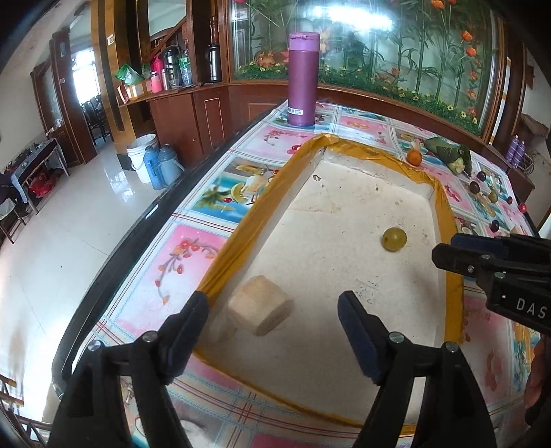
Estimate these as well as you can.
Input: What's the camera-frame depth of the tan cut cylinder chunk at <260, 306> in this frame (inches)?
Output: Approximately 5.0in
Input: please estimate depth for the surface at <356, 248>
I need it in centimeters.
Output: Approximately 19.4cm
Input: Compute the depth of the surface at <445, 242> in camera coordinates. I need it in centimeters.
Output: Approximately 17.2cm
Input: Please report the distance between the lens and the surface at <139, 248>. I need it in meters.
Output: Approximately 0.195m
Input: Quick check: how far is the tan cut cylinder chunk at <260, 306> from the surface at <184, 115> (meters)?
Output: Approximately 1.483m
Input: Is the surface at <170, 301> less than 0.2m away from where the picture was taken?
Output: Yes
